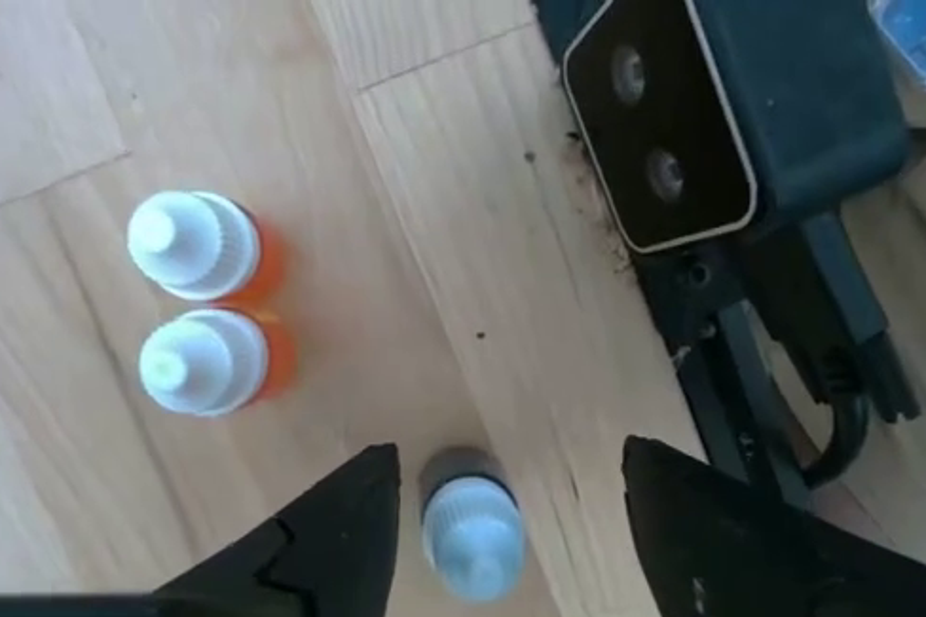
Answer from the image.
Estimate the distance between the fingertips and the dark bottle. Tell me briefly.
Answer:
About 19 mm from the dark bottle.
